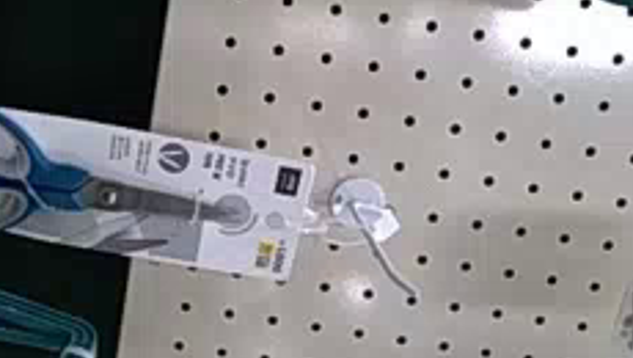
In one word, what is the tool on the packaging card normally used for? Cutting
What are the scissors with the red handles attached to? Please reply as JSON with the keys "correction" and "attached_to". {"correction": "The scissors' handles are blue, not red.", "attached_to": "a white packaging card"}
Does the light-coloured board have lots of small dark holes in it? Yes, many of them.
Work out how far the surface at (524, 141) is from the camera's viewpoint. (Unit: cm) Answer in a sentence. It's roughly 39.2 cm from the lens.
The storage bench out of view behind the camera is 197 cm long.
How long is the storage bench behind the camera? It's 197 cm long.
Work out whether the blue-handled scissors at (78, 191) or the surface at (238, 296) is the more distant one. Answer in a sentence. The more distant is the surface at (238, 296).
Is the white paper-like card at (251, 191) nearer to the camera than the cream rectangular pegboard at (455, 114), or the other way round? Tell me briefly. Going with the white paper-like card.
